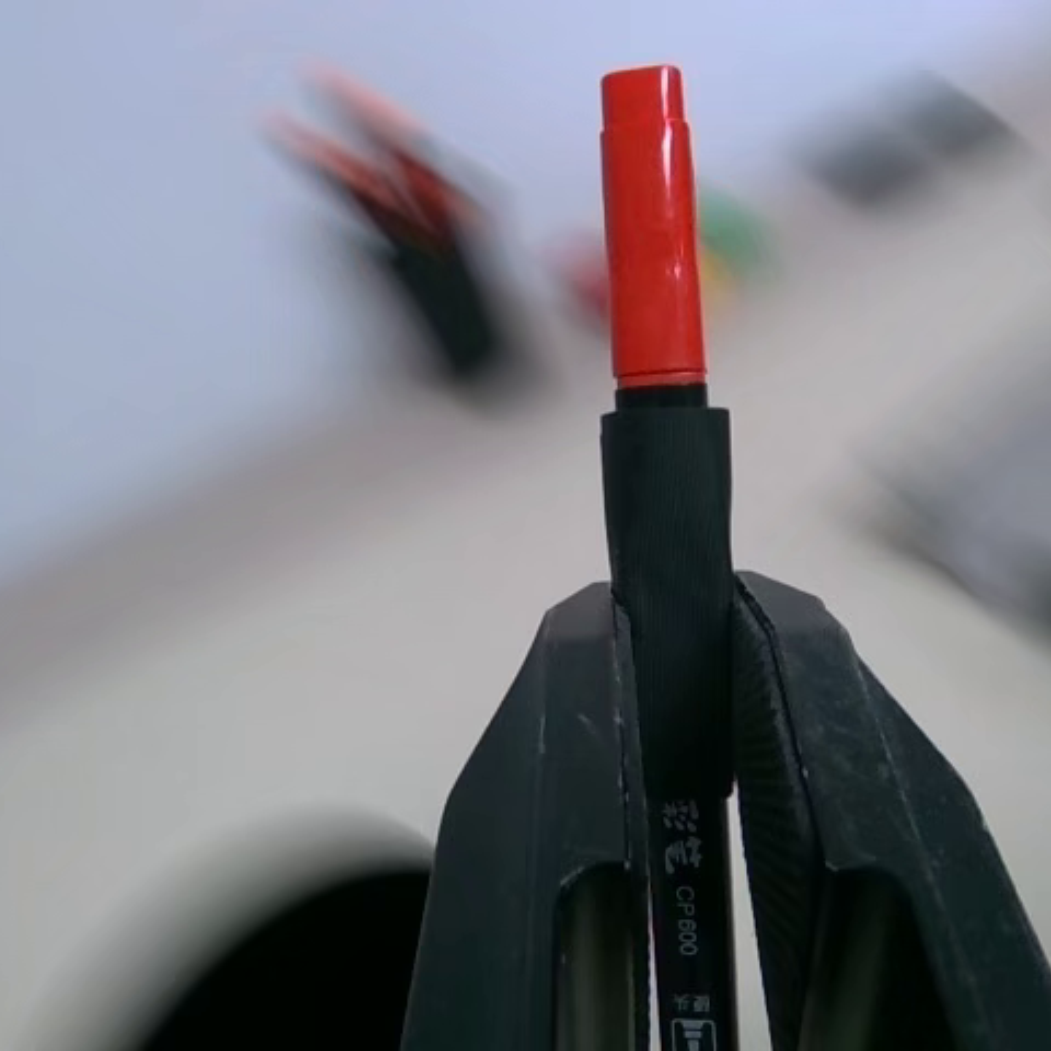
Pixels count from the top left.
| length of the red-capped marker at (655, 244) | 4 centimetres. |
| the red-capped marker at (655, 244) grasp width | 1 centimetre. |
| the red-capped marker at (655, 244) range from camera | 9 centimetres. |
